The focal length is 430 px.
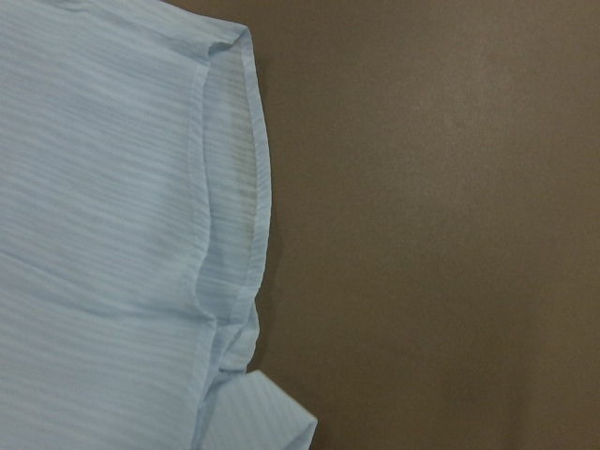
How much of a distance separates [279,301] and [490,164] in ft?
0.443

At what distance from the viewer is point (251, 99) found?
242 mm

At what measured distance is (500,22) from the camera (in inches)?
9.88

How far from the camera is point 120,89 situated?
0.796 feet

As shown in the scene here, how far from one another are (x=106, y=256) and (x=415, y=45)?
20.7 cm

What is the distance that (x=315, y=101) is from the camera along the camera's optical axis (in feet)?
0.795

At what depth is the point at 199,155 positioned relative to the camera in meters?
0.235

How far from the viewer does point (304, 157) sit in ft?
0.775

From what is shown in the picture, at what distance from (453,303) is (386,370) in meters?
0.048

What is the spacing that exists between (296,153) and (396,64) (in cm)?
7.7

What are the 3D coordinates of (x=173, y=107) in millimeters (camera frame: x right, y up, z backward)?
(-71, 65, -240)

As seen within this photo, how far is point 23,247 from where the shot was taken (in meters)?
0.226

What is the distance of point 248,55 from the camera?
0.247 metres

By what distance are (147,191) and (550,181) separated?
217 mm

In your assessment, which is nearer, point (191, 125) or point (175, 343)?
point (175, 343)

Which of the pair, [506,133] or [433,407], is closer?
[433,407]

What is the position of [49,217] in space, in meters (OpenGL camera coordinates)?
(-0.133, 0.003, -0.229)

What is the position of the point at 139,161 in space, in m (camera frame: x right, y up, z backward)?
(-0.088, 0.034, -0.235)

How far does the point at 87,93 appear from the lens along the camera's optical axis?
0.242 m

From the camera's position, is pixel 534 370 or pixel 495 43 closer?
pixel 534 370

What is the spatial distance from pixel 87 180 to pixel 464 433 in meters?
0.232
